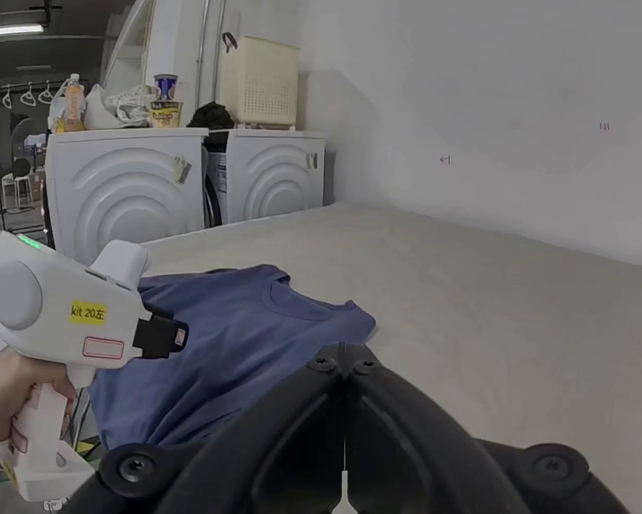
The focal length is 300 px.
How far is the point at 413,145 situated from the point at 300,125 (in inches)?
31.62

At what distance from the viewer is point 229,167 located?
1089 millimetres

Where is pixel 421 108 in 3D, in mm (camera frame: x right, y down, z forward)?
(442, -650, 1161)

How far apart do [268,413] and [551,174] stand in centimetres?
120.2

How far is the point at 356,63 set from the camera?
1.329 metres

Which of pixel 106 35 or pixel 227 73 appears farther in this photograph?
pixel 106 35

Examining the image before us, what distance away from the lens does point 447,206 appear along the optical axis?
1.196m

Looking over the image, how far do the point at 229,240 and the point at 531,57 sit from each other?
1.260 metres

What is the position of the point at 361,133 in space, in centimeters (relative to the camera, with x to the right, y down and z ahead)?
(20.4, -62.7, 142.5)

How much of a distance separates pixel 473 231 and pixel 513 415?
819 millimetres

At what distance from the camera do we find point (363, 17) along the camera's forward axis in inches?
47.64

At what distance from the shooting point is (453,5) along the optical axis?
88.4cm

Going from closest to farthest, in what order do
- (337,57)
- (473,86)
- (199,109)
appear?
(473,86)
(199,109)
(337,57)

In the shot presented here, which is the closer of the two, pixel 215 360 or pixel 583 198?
pixel 215 360

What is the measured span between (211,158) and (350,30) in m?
1.026

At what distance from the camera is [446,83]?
1.041 m

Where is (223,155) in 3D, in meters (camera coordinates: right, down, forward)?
(-0.380, -0.380, 1.073)

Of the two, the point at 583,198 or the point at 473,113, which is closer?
the point at 583,198

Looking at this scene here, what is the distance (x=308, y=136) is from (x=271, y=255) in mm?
827

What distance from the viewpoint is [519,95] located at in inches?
33.37

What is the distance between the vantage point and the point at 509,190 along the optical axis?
0.986 metres

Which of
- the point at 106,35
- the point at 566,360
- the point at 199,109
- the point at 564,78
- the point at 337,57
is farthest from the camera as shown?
the point at 106,35

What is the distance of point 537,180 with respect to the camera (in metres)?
0.895
